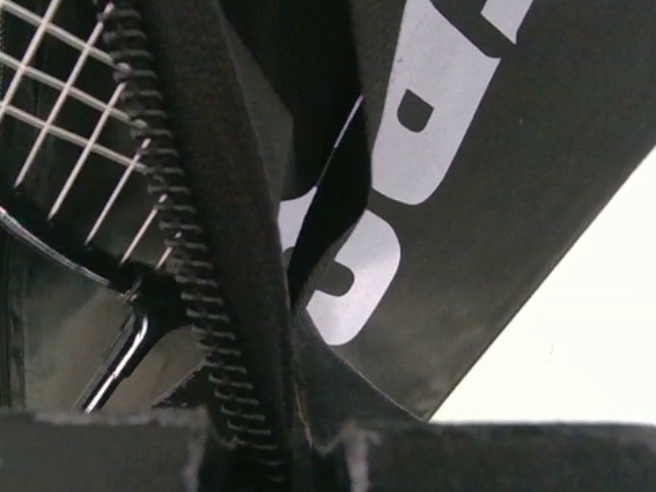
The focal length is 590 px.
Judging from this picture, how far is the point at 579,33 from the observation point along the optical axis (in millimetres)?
184

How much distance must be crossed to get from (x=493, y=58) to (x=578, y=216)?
62mm

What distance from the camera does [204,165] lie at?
0.234ft

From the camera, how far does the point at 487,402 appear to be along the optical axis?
0.773 feet

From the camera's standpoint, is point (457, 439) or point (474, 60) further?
point (474, 60)

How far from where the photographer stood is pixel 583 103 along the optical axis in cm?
19.2

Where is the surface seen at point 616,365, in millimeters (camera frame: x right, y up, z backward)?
(108, -45, -228)

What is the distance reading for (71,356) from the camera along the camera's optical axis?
0.230 m

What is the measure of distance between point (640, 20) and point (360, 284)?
0.122 meters

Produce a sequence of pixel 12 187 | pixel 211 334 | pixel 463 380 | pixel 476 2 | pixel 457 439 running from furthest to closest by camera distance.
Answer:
pixel 463 380 > pixel 12 187 > pixel 476 2 > pixel 211 334 > pixel 457 439

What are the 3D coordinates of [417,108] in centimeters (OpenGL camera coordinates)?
(2.9, 4.5, -19.3)

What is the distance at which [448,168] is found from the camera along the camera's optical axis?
7.88 inches

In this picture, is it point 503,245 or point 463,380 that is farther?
point 463,380

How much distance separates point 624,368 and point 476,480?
0.224 m

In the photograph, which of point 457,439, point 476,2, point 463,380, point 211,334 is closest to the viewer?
point 457,439

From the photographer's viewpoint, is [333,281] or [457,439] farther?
[333,281]

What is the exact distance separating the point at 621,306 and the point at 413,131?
0.100 m

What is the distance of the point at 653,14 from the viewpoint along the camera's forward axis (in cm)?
18.1

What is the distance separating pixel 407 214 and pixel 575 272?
6.4 centimetres

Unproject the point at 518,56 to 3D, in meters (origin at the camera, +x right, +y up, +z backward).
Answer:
(0.059, 0.060, -0.186)

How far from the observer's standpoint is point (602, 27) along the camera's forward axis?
0.183 m

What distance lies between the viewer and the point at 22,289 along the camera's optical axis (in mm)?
219
